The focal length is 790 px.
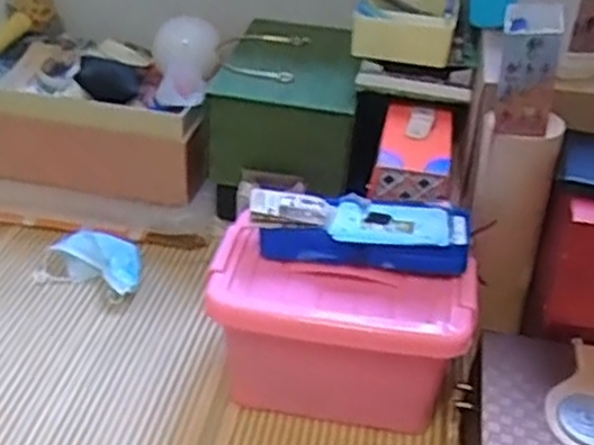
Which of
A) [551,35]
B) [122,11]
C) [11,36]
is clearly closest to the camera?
[551,35]

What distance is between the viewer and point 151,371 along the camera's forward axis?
33.36 inches

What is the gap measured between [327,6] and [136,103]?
39.7 cm

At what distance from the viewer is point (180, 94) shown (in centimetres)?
101.6

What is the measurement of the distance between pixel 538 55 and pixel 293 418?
0.43 meters

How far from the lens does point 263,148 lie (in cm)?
98.5

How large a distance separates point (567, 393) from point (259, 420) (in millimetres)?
302

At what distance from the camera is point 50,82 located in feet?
3.51

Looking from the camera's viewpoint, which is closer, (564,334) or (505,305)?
(564,334)

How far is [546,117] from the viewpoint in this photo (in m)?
0.77

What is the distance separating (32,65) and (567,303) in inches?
30.43

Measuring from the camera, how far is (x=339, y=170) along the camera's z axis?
3.155 ft

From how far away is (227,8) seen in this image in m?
1.39

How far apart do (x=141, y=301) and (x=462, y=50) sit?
0.51 metres

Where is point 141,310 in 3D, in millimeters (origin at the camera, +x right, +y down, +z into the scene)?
(-185, 105, 927)

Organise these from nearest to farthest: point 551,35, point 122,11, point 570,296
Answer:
1. point 551,35
2. point 570,296
3. point 122,11

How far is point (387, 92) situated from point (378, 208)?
194mm

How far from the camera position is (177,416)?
31.48 inches

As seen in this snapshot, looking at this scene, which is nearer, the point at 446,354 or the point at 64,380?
the point at 446,354

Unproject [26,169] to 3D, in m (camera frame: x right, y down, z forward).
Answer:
(-0.380, -0.075, 1.092)

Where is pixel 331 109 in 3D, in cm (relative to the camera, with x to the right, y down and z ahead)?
(4.1, -13.5, 93.6)

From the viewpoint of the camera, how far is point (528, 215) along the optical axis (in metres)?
0.83

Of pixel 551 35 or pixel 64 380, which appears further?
pixel 64 380
